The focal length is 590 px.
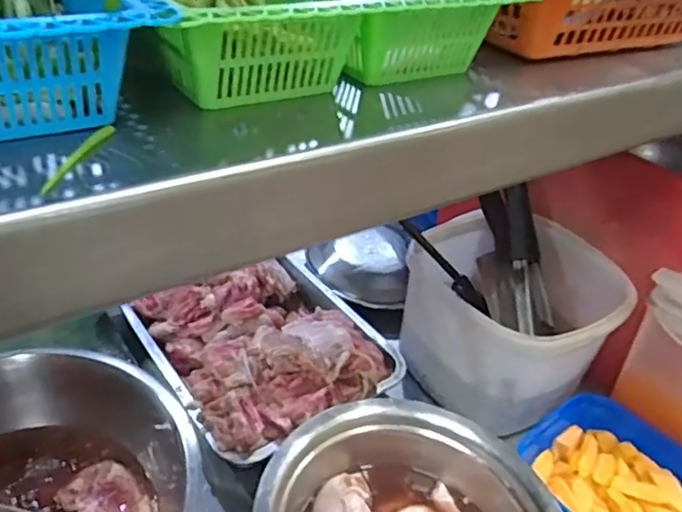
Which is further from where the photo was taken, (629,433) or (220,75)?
(629,433)

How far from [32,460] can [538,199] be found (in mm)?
663

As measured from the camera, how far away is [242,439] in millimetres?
602

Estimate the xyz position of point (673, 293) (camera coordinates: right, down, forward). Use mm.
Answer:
(327, 36, 612)

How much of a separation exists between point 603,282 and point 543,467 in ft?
0.74

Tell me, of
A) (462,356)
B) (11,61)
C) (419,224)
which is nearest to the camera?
(11,61)

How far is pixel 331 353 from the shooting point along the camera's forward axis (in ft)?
2.24

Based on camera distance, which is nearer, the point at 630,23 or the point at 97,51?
the point at 97,51

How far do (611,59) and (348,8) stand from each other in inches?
10.40

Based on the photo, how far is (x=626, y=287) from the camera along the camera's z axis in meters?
0.70

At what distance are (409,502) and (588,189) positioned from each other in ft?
1.39

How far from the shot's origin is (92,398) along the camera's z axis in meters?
0.61

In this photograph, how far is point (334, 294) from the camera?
0.83m

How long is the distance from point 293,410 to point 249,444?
0.193ft

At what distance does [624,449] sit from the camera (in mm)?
673

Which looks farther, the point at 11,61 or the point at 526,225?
the point at 526,225

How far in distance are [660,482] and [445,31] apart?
0.54 m

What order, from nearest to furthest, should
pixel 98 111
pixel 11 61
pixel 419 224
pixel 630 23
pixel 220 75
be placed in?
1. pixel 11 61
2. pixel 98 111
3. pixel 220 75
4. pixel 630 23
5. pixel 419 224

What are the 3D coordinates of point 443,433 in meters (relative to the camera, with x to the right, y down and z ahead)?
(0.094, 0.164, 0.568)

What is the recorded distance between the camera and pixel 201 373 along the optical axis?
2.249 feet

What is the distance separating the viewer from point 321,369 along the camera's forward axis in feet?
2.17

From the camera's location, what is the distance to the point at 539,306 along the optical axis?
0.78m

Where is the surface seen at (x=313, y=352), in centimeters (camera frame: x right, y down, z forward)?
(-3.2, 10.6, 66.0)
